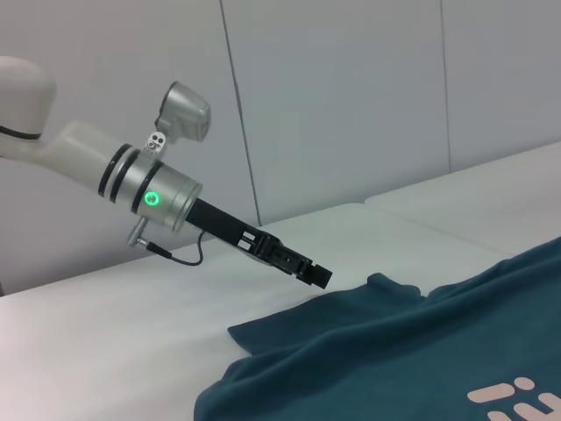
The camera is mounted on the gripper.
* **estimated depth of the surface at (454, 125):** 1033 millimeters
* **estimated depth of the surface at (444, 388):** 402 millimeters
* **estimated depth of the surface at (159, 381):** 498 millimeters
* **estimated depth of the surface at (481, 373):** 412 millimeters
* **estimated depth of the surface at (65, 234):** 843 millimeters
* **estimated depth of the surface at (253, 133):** 905 millimeters
